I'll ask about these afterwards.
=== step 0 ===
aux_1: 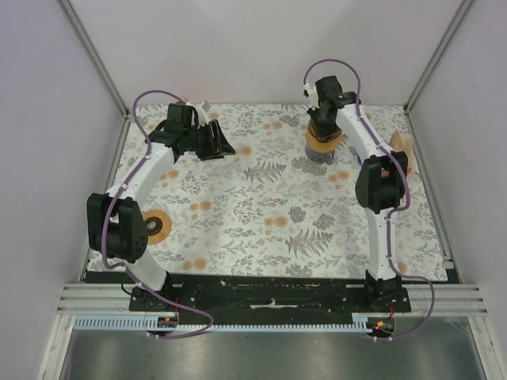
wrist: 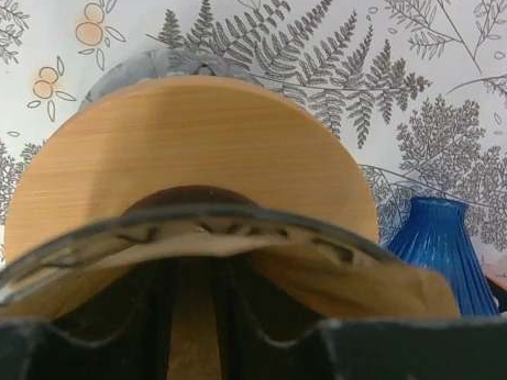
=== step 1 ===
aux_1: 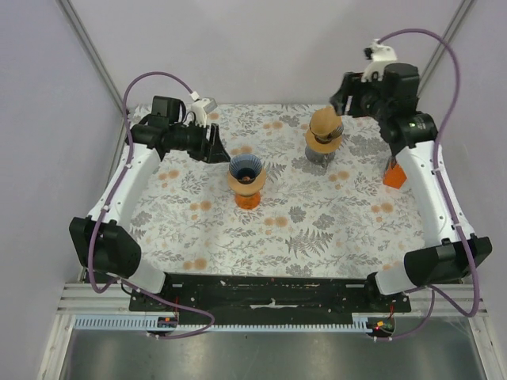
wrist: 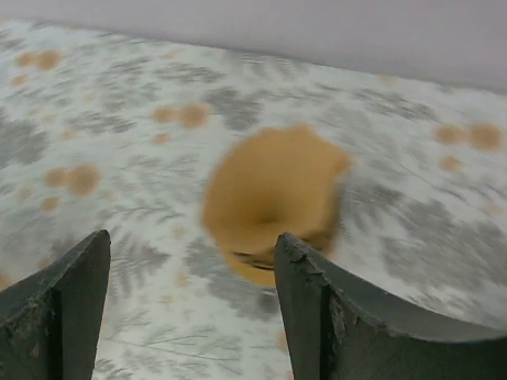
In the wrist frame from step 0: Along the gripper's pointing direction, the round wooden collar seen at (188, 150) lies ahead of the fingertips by 0.009 meters.
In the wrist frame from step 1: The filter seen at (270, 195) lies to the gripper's right.
